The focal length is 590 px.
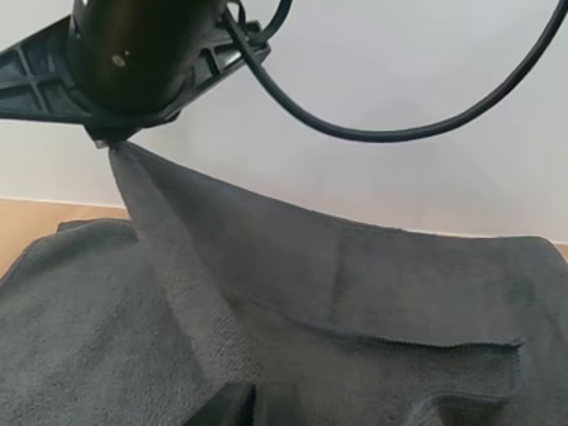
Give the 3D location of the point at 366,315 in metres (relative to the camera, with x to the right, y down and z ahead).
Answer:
(0.053, 0.066, 0.371)

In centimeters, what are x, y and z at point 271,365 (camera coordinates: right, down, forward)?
(-0.7, 8.7, 33.0)

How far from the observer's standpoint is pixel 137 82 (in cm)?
26.9

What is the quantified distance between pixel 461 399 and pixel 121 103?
0.23 m

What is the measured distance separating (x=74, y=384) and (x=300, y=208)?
0.770 ft

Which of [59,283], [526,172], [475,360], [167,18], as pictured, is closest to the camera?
[167,18]

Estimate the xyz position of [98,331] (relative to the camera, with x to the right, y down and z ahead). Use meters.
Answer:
(-0.110, 0.071, 0.351)

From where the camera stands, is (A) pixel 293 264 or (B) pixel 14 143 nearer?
(A) pixel 293 264

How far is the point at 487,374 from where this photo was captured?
324mm

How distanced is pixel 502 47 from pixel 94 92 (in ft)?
0.92

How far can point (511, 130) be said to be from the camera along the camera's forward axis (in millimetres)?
439

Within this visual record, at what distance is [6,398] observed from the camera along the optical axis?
30.1 cm

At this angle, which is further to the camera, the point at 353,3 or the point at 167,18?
the point at 353,3

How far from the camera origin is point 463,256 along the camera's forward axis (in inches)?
17.40

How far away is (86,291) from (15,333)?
0.05 metres

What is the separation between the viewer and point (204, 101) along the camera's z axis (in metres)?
0.46

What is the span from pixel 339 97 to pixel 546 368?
23.8 centimetres

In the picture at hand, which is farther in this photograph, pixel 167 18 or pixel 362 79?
pixel 362 79

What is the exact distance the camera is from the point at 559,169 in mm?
448

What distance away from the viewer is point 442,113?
1.441 feet

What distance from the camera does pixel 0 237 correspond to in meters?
0.46

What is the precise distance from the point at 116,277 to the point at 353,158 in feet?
0.65

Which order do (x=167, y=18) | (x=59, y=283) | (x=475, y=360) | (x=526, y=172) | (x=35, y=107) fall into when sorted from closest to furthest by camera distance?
1. (x=167, y=18)
2. (x=35, y=107)
3. (x=475, y=360)
4. (x=59, y=283)
5. (x=526, y=172)
